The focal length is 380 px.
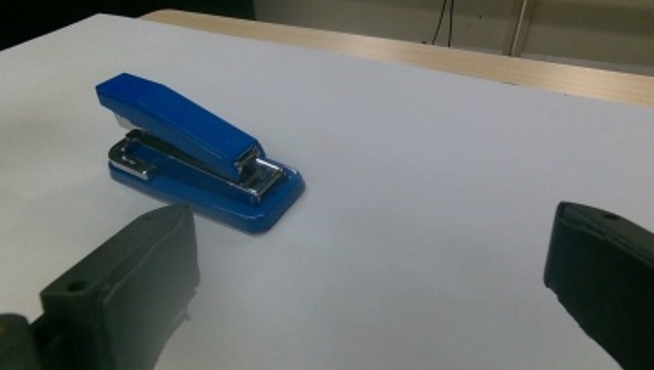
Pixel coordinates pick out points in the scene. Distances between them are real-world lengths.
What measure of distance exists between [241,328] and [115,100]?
15.3cm

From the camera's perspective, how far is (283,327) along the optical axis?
0.548 feet

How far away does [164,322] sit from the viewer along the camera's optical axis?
0.075 meters

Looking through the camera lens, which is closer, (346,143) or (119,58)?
(346,143)

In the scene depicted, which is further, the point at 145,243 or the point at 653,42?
the point at 653,42

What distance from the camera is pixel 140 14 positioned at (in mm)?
947

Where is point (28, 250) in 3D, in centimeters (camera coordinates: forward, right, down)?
(21.5, -16.8, 3.7)

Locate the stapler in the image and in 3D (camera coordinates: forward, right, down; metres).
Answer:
[199,152], at (0.210, -0.070, -0.018)

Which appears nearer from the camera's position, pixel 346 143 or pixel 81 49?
pixel 346 143

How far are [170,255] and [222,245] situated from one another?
0.131m

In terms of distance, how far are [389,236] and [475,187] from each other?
6.3 cm

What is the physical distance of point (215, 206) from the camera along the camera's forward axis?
214 mm

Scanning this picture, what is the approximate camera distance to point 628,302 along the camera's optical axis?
69mm

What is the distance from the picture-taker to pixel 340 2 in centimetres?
140.6

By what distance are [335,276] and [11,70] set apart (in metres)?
0.444

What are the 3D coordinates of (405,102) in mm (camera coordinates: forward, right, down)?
(299, 62, -65)

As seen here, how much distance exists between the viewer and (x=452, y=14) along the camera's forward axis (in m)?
1.277

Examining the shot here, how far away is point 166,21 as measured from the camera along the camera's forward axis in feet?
1.826
